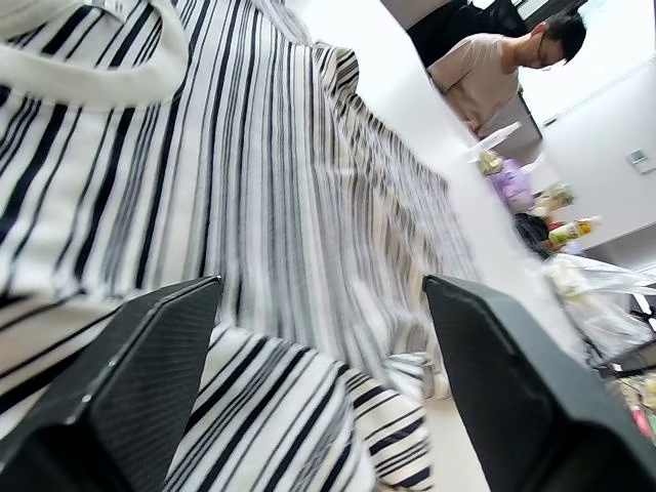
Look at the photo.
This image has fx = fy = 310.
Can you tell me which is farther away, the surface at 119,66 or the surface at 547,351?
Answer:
surface at 119,66
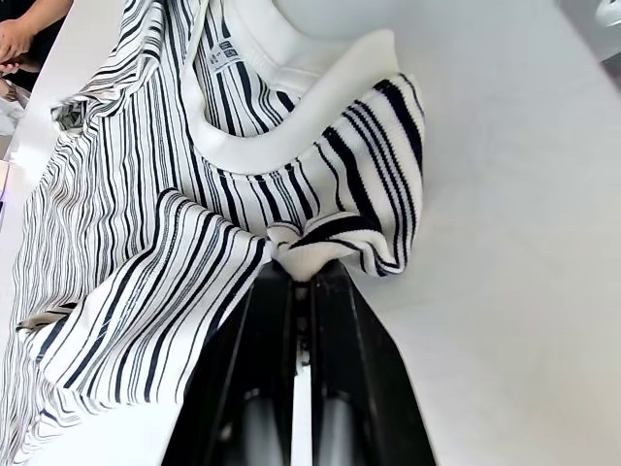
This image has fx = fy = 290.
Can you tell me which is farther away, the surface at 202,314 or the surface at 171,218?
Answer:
surface at 171,218
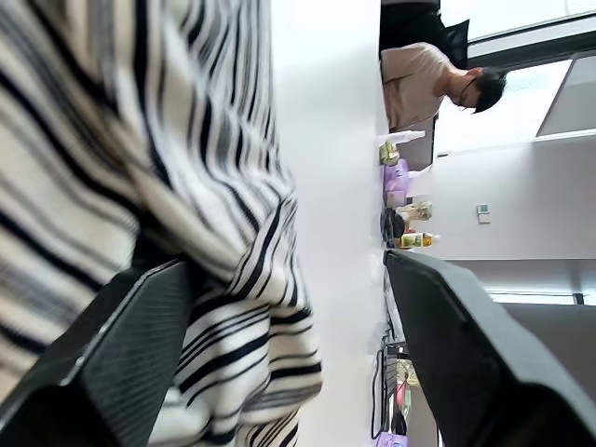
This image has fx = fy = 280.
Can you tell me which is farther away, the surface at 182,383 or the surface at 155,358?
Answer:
surface at 182,383
